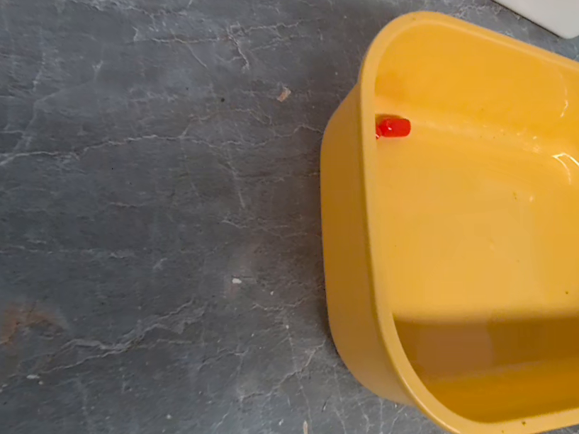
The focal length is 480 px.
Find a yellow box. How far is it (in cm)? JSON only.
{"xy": [526, 299], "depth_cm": 28.2}
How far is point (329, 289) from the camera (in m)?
0.208
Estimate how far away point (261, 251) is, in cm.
21.0
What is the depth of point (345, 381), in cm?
21.6
